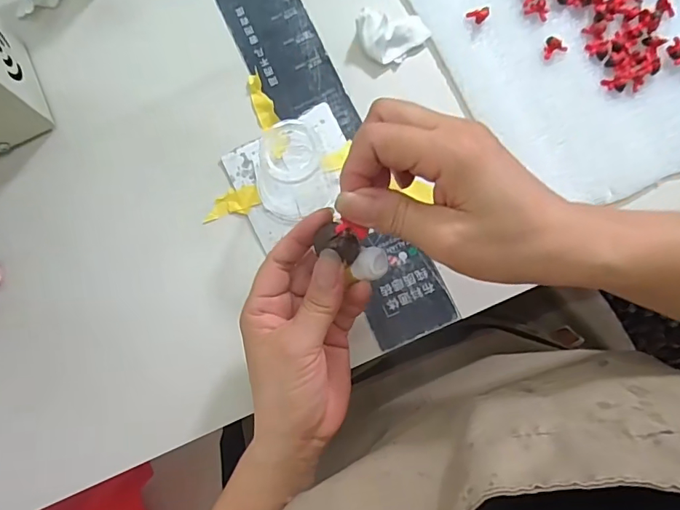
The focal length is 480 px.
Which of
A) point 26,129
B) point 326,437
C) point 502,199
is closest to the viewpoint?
point 502,199

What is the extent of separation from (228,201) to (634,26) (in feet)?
1.009

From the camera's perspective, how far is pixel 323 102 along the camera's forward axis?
1.211 feet

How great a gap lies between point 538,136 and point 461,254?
0.175 metres

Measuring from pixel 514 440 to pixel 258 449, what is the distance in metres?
0.137

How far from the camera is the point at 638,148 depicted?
365mm

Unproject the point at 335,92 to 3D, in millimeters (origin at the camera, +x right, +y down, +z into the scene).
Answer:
(-6, -122, 371)

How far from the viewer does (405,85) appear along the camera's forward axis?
37.1cm

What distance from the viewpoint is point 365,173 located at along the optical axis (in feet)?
0.783

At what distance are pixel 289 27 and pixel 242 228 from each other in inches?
6.36

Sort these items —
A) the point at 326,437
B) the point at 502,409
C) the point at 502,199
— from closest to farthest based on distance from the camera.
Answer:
the point at 502,199 < the point at 502,409 < the point at 326,437

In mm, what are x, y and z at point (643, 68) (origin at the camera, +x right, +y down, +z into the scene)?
(203, -126, 367)

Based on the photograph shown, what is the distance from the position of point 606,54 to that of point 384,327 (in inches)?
9.63

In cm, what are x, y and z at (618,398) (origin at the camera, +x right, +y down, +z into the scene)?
(13.5, 7.2, 25.2)

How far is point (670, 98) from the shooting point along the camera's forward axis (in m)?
0.372

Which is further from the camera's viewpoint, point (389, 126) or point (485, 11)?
point (485, 11)

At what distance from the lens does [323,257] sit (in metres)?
0.260

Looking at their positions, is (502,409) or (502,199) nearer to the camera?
(502,199)

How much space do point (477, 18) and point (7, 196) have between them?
1.256 ft

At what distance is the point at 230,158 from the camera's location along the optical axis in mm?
358

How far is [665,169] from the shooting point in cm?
36.3

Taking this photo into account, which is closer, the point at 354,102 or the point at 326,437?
the point at 326,437

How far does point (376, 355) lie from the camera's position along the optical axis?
0.342m
